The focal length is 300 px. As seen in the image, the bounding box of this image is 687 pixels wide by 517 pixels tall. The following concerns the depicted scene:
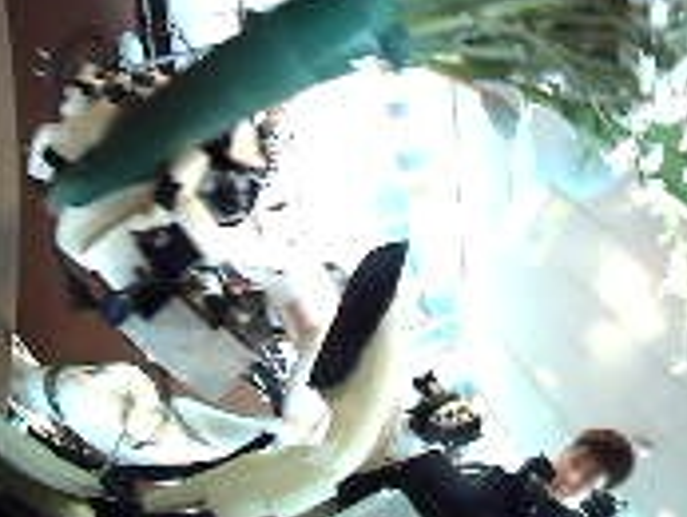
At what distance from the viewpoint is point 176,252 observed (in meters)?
0.155

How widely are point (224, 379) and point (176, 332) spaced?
41 millimetres

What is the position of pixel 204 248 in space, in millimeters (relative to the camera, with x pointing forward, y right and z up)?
(153, -70, 1)

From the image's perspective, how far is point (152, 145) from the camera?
0.336ft

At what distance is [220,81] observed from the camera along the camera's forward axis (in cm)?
8.3

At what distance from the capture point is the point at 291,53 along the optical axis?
0.078 m

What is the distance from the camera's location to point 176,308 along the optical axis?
0.497ft

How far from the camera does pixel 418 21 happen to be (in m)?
0.068

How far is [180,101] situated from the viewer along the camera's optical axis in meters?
0.089

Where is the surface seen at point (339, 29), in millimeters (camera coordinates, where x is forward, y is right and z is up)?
(72, -4, 65)

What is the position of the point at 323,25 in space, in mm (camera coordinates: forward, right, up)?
(71, -9, 66)

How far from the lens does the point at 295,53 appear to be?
0.255 feet

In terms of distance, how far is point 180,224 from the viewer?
144mm
